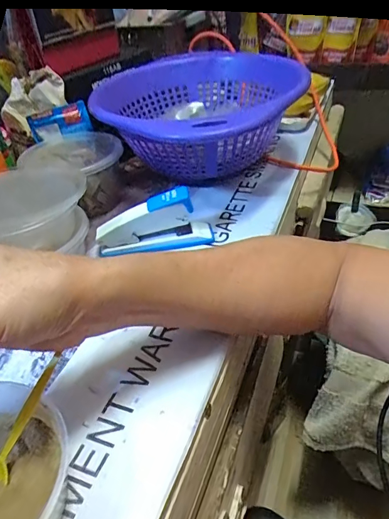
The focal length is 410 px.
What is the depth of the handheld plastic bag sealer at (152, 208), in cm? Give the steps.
Endpoints: (88, 252), (213, 233)
Physical size ≈ 12.5 cm
Size in the image = sqrt((213 - 88)^2 + (252 - 233)^2) = 126 px
Distance from the camera = focal length * physical size / size in the image = 410 * 12.5 / 126 = 40.7 cm
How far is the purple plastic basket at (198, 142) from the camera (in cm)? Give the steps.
Endpoints: (91, 115), (311, 76)
Physical size ≈ 29.5 cm
Size in the image = sqrt((311 - 91)^2 + (115 - 76)^2) = 223 px
Distance from the camera = focal length * physical size / size in the image = 410 * 29.5 / 223 = 54.2 cm
